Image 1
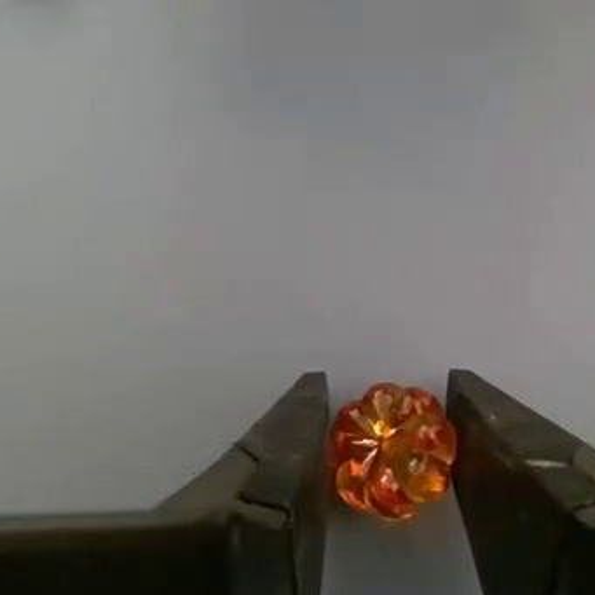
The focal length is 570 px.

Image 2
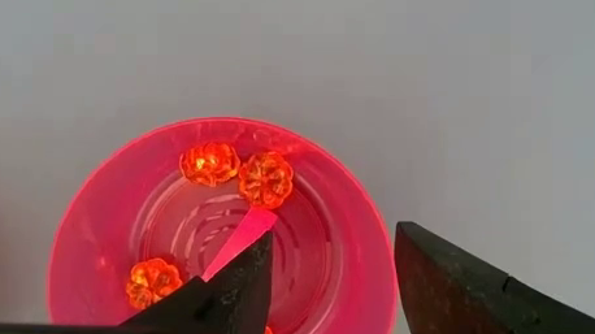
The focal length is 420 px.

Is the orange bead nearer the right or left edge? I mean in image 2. left
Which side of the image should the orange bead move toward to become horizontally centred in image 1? left
